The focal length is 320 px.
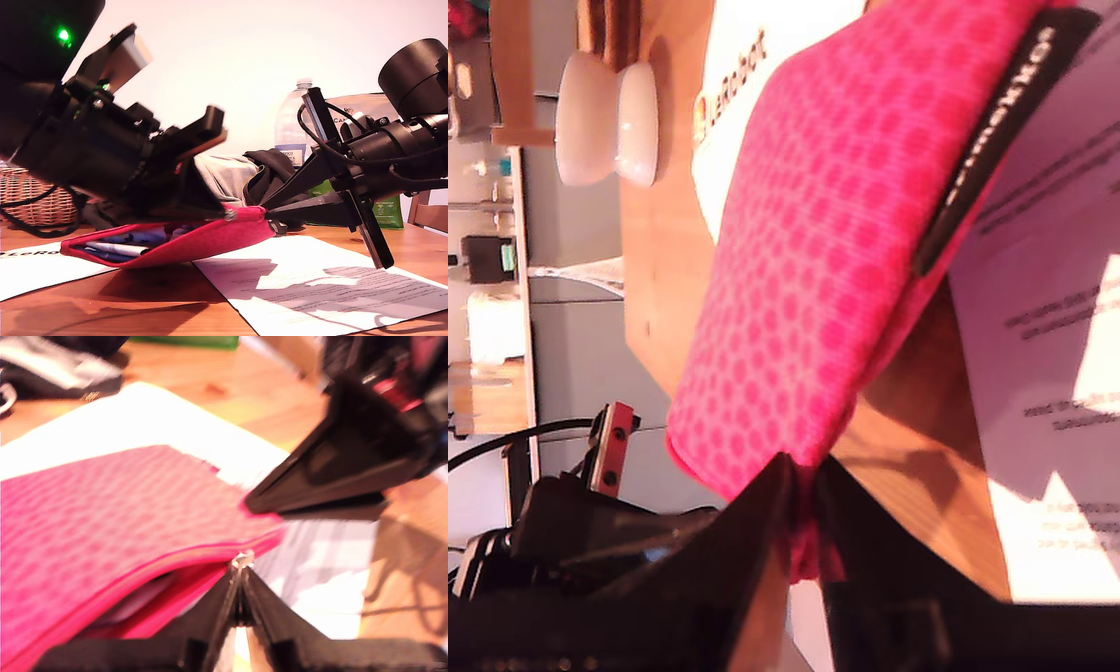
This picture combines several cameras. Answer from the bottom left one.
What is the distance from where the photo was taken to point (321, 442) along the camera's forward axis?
16.8 cm

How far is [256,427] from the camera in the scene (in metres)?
0.36

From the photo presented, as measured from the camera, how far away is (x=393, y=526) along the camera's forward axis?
0.30 meters

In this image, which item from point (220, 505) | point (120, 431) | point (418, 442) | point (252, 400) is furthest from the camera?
point (252, 400)

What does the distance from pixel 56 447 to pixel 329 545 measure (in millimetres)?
245

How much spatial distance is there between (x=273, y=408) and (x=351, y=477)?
0.898ft

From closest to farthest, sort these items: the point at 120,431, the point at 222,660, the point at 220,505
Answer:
the point at 222,660, the point at 220,505, the point at 120,431

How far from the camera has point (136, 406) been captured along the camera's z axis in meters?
0.34

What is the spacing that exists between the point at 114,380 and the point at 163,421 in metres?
0.07

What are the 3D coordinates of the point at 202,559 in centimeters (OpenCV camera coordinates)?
(-1.2, 2.2, 13.7)

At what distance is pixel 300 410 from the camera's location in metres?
0.42

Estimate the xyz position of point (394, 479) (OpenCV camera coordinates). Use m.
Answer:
(0.077, -0.013, 0.148)

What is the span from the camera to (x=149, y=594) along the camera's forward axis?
0.459ft

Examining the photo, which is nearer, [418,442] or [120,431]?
[418,442]

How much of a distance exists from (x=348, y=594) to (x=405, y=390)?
0.492ft

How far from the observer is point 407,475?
14.6 cm

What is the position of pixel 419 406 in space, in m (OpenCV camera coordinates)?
(0.085, -0.045, 0.142)

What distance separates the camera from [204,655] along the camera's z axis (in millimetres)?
71

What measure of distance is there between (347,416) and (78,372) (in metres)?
0.28

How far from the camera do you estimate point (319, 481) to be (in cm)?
16.1

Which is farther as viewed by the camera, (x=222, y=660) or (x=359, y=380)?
(x=359, y=380)

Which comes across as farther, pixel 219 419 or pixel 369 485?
pixel 219 419

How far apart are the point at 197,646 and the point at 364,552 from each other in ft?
0.79
